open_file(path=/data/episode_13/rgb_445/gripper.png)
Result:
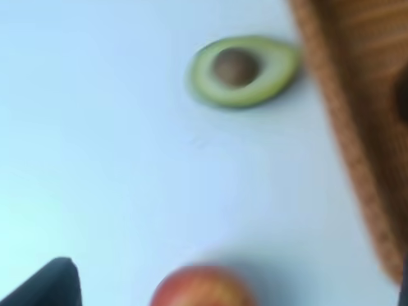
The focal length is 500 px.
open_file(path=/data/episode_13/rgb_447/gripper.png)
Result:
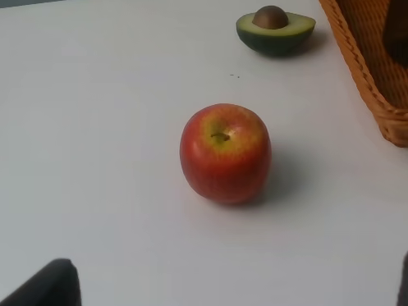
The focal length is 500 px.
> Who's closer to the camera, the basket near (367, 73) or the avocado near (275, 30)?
basket
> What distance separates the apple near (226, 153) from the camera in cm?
39.0
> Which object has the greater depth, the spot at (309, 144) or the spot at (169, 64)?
spot at (169, 64)
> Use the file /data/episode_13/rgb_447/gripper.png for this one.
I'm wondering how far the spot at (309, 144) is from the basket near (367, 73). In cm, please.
8.4
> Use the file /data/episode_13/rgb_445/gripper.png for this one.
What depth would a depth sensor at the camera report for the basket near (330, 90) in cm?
34.5
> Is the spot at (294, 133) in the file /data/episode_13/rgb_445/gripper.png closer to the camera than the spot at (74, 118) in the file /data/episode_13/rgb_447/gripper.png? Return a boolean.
true
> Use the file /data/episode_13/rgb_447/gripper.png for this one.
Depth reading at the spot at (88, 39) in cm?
58.7
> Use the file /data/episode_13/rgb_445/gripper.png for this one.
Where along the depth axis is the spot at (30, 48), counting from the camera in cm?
43.5
